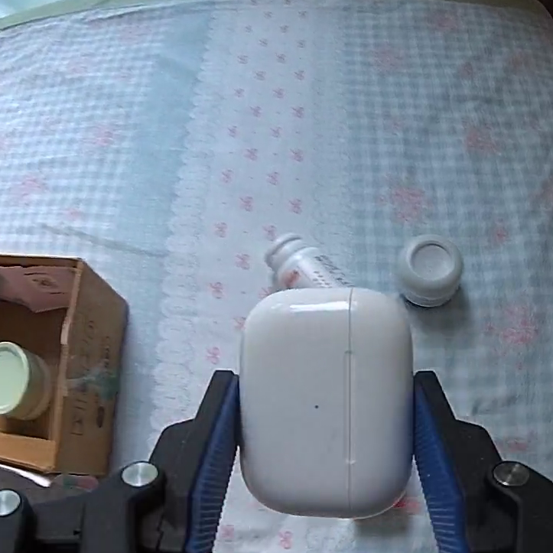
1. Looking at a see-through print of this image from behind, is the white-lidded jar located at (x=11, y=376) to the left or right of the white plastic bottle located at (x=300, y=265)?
right
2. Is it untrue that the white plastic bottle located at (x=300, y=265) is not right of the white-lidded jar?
yes
